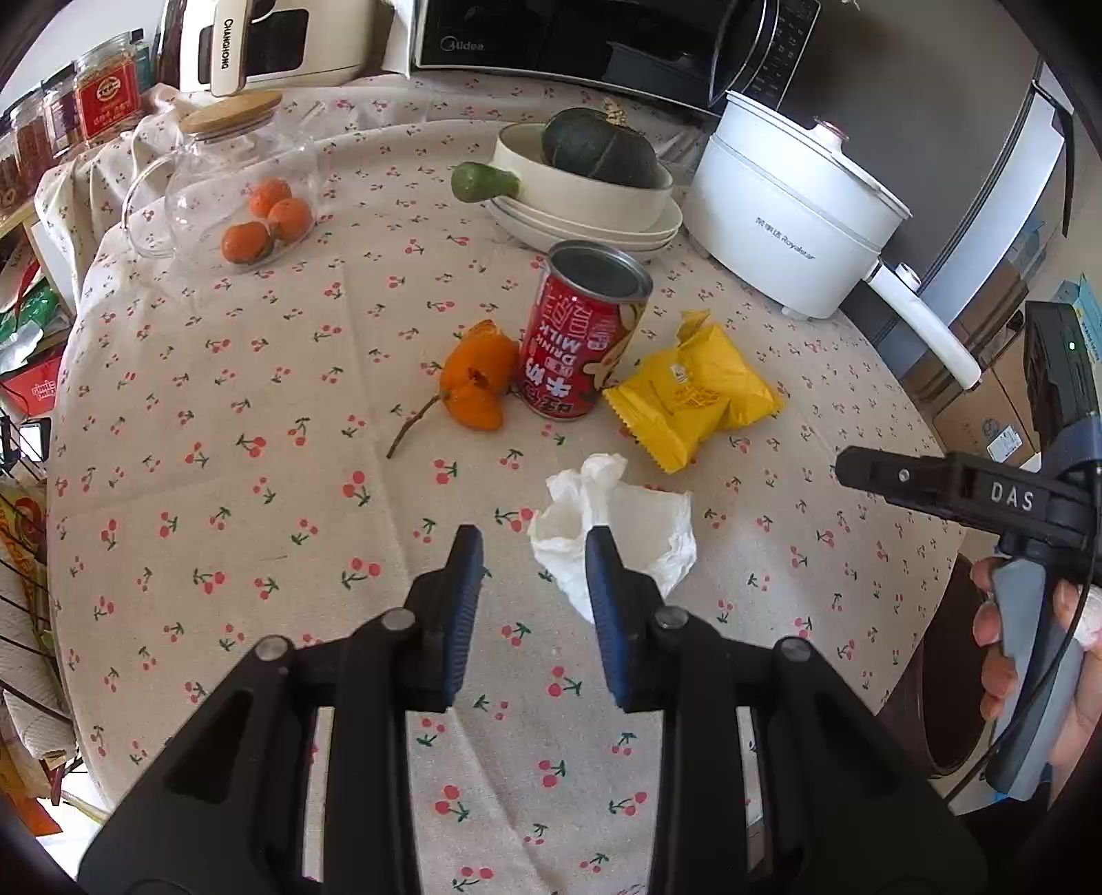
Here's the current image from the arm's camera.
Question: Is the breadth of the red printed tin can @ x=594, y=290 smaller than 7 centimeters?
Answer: yes

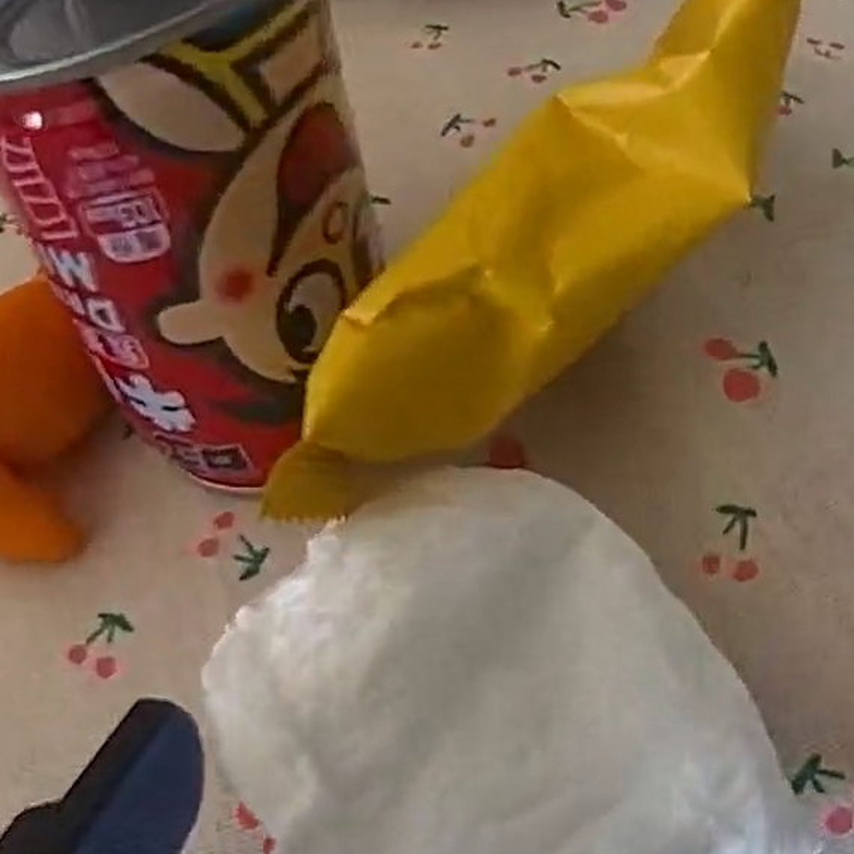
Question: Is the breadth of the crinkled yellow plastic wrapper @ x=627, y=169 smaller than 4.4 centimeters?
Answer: yes

